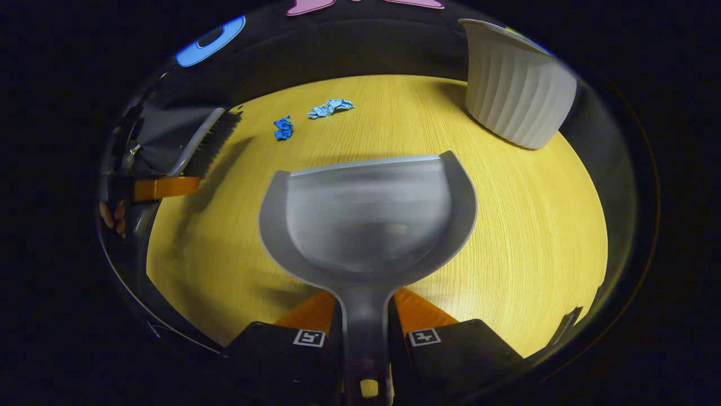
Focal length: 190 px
In the depth comparison of point (425, 192) and point (347, 83), the closer one is point (425, 192).
Seen from the camera, point (314, 74) lies at a depth of thirty-seven centimetres.
The estimated depth of point (428, 318) from the camera is eight centimetres.
Point (280, 186) sits eighteen centimetres from the camera.
